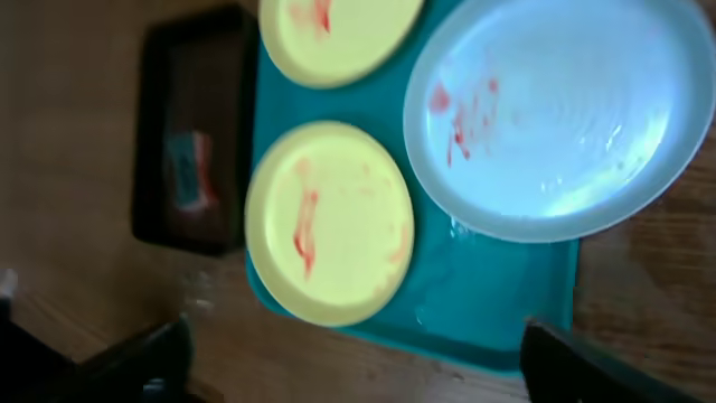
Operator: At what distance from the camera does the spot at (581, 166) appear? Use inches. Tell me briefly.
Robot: The depth of the spot at (581, 166) is 9.6 in.
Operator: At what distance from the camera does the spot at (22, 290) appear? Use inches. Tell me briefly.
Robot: The depth of the spot at (22, 290) is 28.3 in.
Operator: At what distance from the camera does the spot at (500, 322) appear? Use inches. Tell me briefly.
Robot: The depth of the spot at (500, 322) is 10.9 in.
